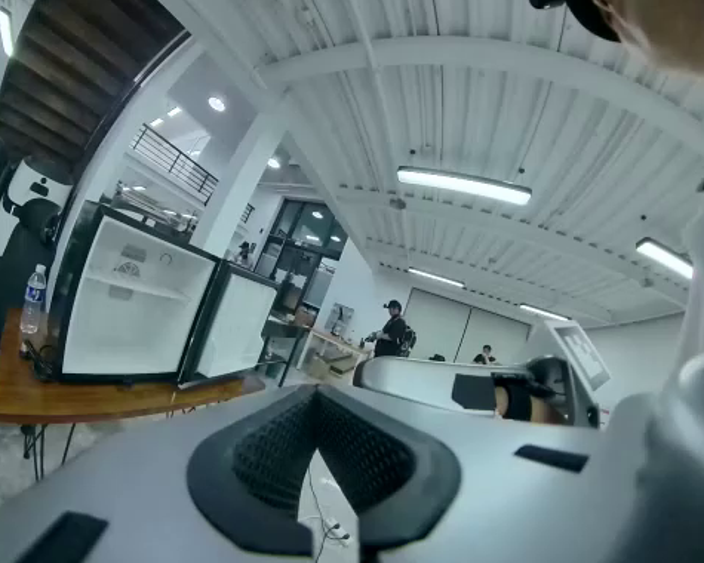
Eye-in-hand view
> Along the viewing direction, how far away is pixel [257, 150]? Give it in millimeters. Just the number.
1546
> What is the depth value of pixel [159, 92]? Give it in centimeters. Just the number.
90.0
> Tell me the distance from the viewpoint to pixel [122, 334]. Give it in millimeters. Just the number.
534
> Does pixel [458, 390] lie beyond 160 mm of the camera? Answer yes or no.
No
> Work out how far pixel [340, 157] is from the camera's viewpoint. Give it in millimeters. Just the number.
2416
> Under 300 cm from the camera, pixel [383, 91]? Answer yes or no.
Yes
